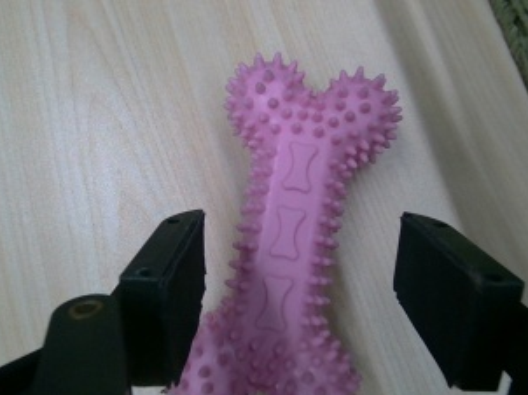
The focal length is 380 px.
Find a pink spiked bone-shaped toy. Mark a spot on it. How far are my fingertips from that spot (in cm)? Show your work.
Where the fingertips would meet: at (293, 231), depth ≈ 11.2 cm
Pink spiked bone-shaped toy: at (268, 350), depth ≈ 10.8 cm
Forward = object depth - fingertip depth = 10.8 - 11.2 = -0.4 cm
Right of the fingertips ≈ -0.7 cm
Down from the fingertips ≈ 3.4 cm
Distance = sqrt(forward^2 + right^2 + down^2) = sqrt((-0.4)^2 + (-0.7)^2 + 3.4^2) = 3.5 cm
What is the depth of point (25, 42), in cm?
15.5
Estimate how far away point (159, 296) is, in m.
0.07
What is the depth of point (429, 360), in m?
0.13
